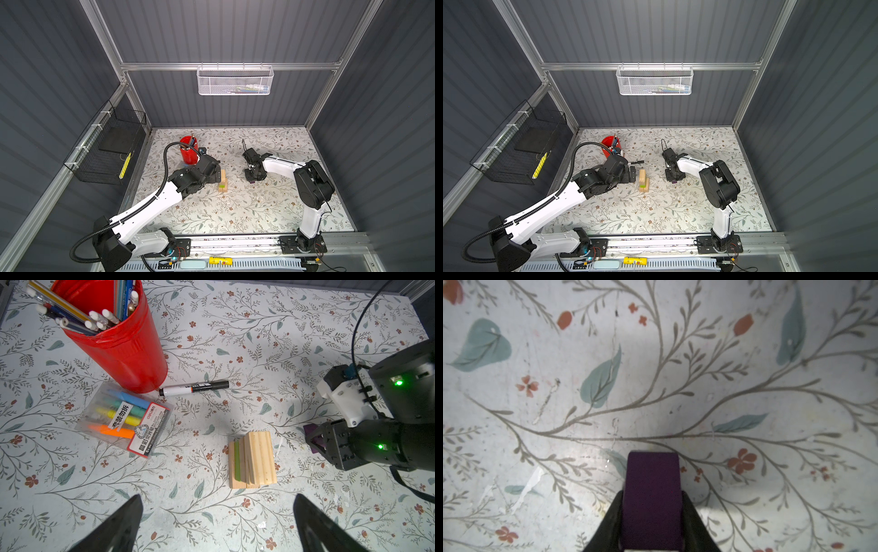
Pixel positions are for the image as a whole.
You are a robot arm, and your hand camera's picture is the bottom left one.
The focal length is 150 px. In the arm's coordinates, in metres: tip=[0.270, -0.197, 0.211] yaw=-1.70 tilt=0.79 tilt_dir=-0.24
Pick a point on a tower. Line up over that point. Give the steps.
Tower: pixel (253, 458)
Going straight down, the gripper lands at: (204, 481)
Offset right in the image ≈ 0.055 m
Offset up in the image ≈ 0.031 m
Image right, in the arm's axes = (cos(yaw), sin(yaw)) = (cos(-1.70), sin(-1.70)) = (-0.129, -0.992)
Image up, in the arm's axes = (-sin(yaw), cos(yaw)) = (0.992, -0.129)
Move = offset right × image right + offset up × image up = 0.055 × (-0.129, -0.992) + 0.031 × (0.992, -0.129) = (0.024, -0.059) m
Goal = tip + move = (0.270, -0.197) + (0.024, -0.059) = (0.294, -0.256) m
Length of the move = √(0.024² + (-0.059)²) = 0.064 m
Already lined up (within 0.02 m)? 0.064 ≥ 0.02, so no
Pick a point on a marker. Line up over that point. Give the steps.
Marker: pixel (193, 388)
Going straight down, the gripper lands at: (204, 481)
Offset right in the image ≈ -0.028 m
Offset up in the image ≈ 0.169 m
Image right, in the arm's axes = (cos(yaw), sin(yaw)) = (cos(-1.70), sin(-1.70)) = (-0.129, -0.992)
Image up, in the arm's axes = (-sin(yaw), cos(yaw)) = (0.992, -0.129)
Move = offset right × image right + offset up × image up = -0.028 × (-0.129, -0.992) + 0.169 × (0.992, -0.129) = (0.171, 0.006) m
Goal = tip + move = (0.270, -0.197) + (0.171, 0.006) = (0.441, -0.191) m
Length of the move = √(0.171² + 0.006²) = 0.171 m
Already lined up (within 0.02 m)? 0.171 ≥ 0.02, so no
